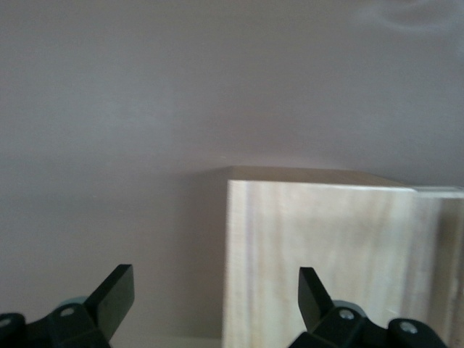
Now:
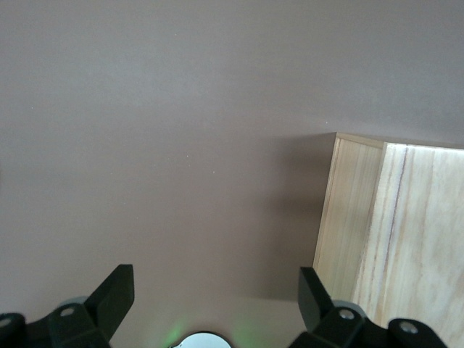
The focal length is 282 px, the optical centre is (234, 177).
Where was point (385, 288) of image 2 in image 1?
[254, 326]
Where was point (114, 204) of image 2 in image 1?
[28, 248]
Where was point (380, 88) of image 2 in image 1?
[271, 121]
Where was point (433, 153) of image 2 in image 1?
[276, 187]
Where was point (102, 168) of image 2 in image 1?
[14, 213]
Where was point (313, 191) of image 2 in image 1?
[219, 224]
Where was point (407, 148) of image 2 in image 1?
[250, 184]
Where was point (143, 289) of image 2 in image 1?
hidden
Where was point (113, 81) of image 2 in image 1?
[19, 131]
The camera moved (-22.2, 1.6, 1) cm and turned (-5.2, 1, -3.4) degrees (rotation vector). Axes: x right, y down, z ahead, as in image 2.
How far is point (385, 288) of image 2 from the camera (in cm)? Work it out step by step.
Same point in image 1: (254, 326)
Lens distortion: small
With the camera's turn undone = (254, 326) rotated by (5.2, -1, 3.4) degrees = (241, 295)
Shift in x = 241 − 385 = -144 px
Pixels from centre = 241 − 234 = 7 px
Depth = (focal length × move right − pixels from centre × move ahead) ÷ shift = (282 × (-22.2) − 7 × 1) ÷ (-144) = (-6260.4 − 7) ÷ (-144) = -6267.4 ÷ (-144) = 43.5 cm
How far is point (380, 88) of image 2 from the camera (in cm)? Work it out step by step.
Same point in image 1: (271, 121)
Lens distortion: small
With the camera's turn undone = (271, 121) rotated by (5.2, -1, 3.4) degrees = (271, 96)
Shift in x = 271 − 380 = -109 px
Pixels from centre = 271 − 234 = 37 px
Depth = (focal length × move right − pixels from centre × move ahead) ÷ shift = (282 × (-22.2) − 37 × 1) ÷ (-109) = (-6260.4 − 37) ÷ (-109) = -6297.4 ÷ (-109) = 57.8 cm
